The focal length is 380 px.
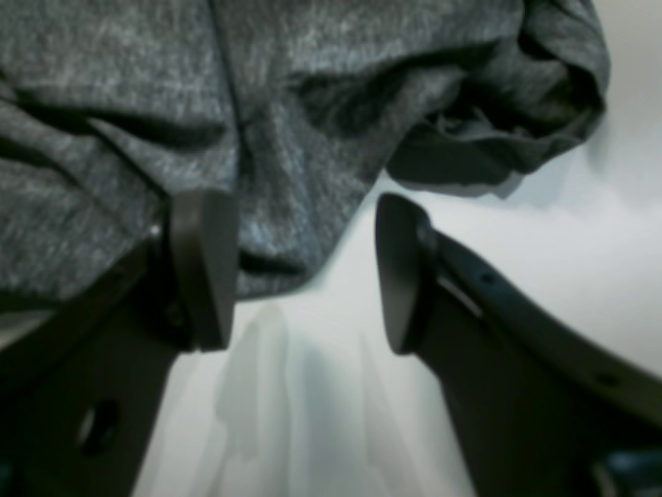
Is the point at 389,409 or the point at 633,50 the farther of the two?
the point at 633,50

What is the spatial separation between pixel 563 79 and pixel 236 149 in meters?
0.166

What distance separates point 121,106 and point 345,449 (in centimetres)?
16.9

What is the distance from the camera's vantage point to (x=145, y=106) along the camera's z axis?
0.154 metres

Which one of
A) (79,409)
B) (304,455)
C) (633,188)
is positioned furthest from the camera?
(633,188)

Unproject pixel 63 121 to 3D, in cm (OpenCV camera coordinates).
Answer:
(-11.5, -5.5, 15.5)

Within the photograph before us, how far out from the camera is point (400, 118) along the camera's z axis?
6.73 inches

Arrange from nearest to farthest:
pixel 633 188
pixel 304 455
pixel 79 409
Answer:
pixel 79 409
pixel 304 455
pixel 633 188

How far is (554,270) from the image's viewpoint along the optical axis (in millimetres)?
185

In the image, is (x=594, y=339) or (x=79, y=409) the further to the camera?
(x=594, y=339)

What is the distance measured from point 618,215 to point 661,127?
0.061m

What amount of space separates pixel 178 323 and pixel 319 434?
0.301 ft

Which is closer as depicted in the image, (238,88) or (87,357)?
(87,357)

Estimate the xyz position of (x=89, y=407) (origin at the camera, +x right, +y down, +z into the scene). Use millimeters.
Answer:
(-40, 27, 60)

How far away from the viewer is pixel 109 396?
0.214ft

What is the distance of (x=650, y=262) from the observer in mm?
196

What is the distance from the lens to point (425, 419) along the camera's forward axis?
6.34 inches

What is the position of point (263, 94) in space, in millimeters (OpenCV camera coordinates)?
(-30, -67, 164)

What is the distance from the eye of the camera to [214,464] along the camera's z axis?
14.4 centimetres

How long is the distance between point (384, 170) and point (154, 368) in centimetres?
13.6

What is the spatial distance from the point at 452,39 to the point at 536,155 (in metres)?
0.068

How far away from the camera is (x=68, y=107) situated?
150 mm

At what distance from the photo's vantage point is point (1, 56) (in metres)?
0.147
